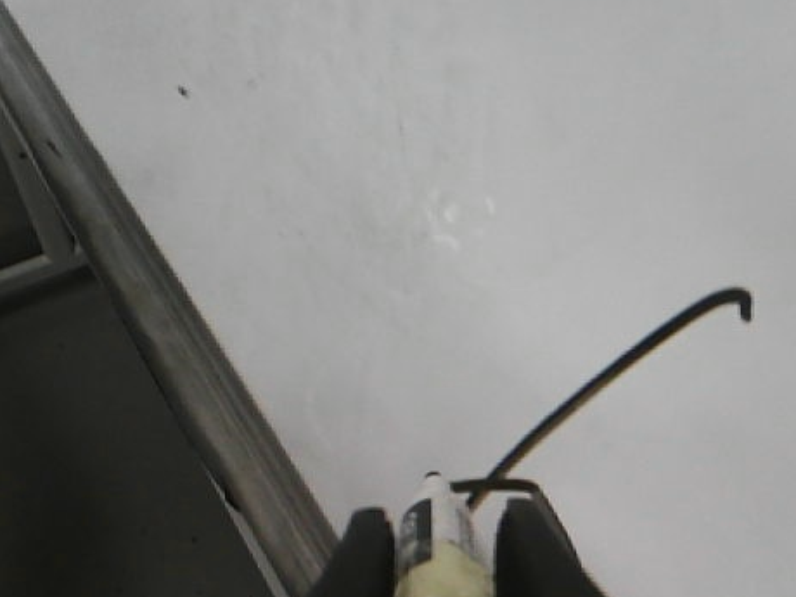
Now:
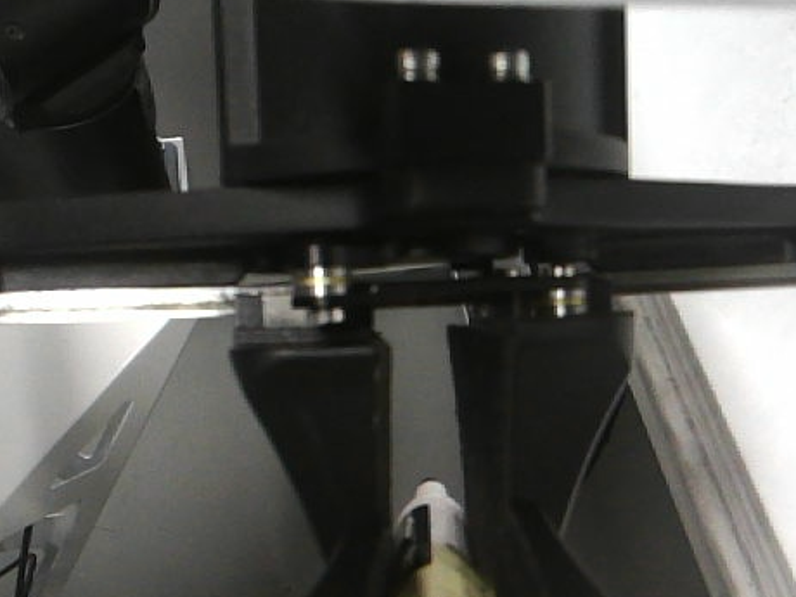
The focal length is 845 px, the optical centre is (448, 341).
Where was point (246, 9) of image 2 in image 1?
moved
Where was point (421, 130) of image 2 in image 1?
moved
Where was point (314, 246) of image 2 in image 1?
moved
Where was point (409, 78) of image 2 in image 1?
moved
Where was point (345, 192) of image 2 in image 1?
moved
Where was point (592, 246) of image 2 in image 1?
moved
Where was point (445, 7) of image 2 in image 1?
out of view
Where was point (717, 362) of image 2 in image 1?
[183, 249]
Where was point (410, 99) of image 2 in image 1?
moved
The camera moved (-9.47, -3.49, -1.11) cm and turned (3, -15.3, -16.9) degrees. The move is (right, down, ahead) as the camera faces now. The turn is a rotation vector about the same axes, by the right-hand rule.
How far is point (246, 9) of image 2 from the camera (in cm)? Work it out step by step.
Match in image 1: it moved, so can't triangulate
Depth by eye ≈ 12.5 cm
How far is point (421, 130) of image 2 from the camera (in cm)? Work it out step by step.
Match in image 1: it moved, so can't triangulate
Depth by eye ≈ 11.7 cm
